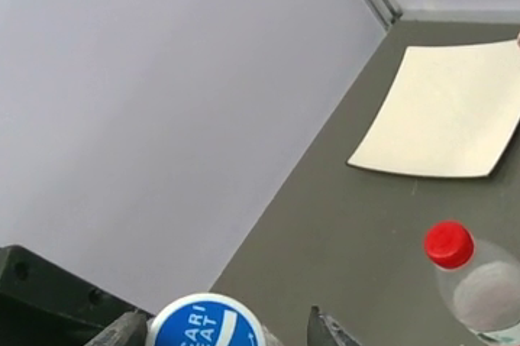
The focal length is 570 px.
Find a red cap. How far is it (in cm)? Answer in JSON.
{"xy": [448, 242], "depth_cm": 39.3}
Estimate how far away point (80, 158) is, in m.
0.776
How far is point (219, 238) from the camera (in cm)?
93.9
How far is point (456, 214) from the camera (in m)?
0.673
